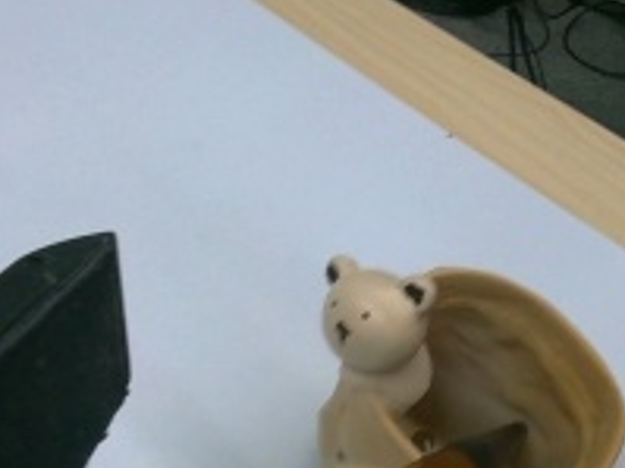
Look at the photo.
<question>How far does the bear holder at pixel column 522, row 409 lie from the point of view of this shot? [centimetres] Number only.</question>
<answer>22.3</answer>
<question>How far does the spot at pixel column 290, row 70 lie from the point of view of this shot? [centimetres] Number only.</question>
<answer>40.0</answer>
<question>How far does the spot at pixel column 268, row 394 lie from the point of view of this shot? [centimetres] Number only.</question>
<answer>26.3</answer>
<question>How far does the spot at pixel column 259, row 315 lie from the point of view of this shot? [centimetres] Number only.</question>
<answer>28.7</answer>
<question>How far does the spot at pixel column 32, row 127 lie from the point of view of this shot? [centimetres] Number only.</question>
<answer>36.1</answer>
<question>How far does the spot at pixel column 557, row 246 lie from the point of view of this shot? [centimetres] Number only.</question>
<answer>31.5</answer>
